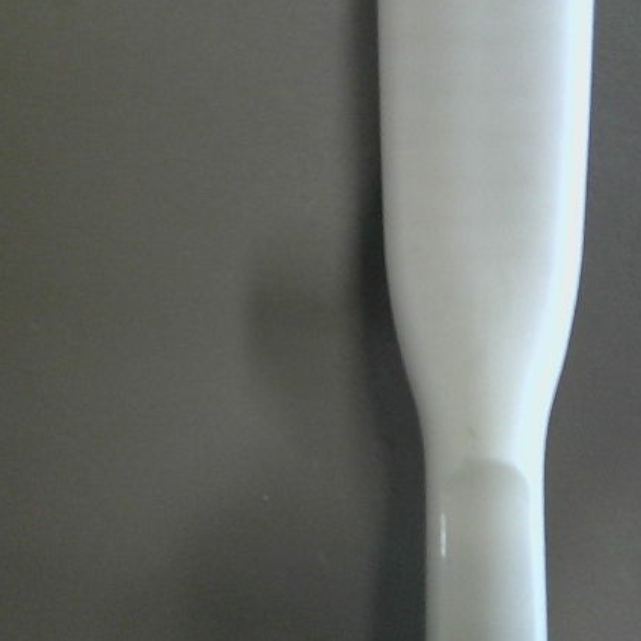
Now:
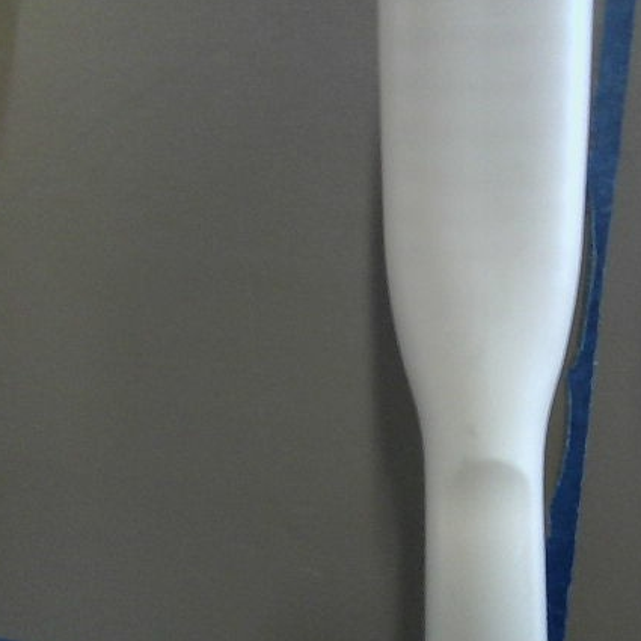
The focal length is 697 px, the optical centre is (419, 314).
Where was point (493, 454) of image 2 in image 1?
moved
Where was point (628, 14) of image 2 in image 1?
out of view
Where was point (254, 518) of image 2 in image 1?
out of view
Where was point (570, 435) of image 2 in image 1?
out of view
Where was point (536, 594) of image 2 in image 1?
moved
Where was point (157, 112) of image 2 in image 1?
out of view
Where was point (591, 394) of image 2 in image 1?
out of view
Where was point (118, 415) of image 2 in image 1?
out of view
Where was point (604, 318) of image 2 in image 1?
out of view
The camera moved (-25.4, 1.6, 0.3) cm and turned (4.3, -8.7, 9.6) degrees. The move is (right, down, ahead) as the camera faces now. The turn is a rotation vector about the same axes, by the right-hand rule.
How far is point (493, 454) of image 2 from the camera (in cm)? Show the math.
Match in image 1: it moved, so can't triangulate
Depth by eye ~ 14.8 cm
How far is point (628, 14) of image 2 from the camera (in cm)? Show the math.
Match in image 1: out of view, so can't triangulate
Depth by eye ~ 22.4 cm
